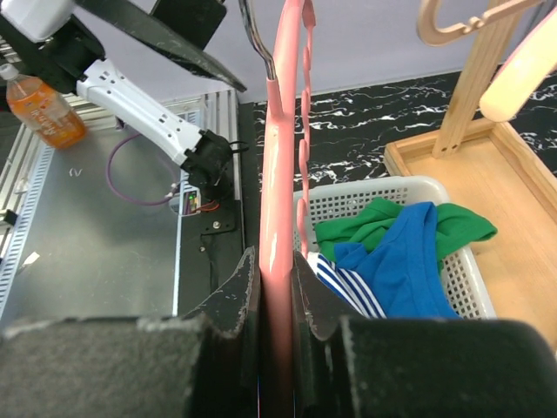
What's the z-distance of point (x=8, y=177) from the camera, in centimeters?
I'd say 81.2 centimeters.

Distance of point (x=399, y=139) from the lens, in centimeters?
Point (x=399, y=139) sits about 72.4 centimeters away.

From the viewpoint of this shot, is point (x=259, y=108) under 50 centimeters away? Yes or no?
no

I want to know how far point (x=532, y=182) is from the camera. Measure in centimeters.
About 61.0 centimeters.

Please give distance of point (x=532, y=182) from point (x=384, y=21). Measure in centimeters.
About 45.6 centimeters, straight-line.

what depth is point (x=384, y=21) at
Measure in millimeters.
Roughly 750 millimeters.

